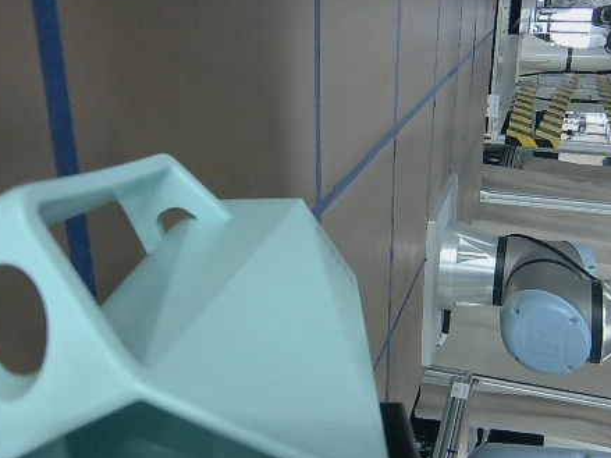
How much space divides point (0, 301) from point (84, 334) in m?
0.100

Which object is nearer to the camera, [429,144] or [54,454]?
[54,454]

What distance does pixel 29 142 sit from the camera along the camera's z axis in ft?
0.626

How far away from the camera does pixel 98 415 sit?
0.101m

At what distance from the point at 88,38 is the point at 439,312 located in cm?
97.3

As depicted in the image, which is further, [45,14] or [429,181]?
[429,181]

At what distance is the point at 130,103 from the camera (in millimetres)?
234

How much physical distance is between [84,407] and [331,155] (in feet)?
1.269

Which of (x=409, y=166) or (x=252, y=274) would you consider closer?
(x=252, y=274)

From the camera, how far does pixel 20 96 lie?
18.5cm

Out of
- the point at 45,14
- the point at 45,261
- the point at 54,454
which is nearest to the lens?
the point at 45,261

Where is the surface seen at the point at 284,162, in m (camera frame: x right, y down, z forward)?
(-0.012, -0.040, 0.384)

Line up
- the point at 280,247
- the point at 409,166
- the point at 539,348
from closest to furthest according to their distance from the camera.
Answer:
the point at 280,247 < the point at 409,166 < the point at 539,348

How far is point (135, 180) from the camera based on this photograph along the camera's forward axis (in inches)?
6.29

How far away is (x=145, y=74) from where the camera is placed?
0.241m

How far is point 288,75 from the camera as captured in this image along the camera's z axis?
14.77 inches

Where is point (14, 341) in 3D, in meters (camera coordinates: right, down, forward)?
(-0.086, 0.033, 0.194)

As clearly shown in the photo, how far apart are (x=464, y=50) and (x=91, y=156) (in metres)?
1.046

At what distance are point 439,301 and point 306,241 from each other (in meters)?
0.927

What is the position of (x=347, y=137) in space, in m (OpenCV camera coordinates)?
(0.033, -0.072, 0.503)

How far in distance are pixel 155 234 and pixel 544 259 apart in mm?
909

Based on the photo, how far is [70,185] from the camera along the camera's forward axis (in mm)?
133

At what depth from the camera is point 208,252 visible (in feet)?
0.503
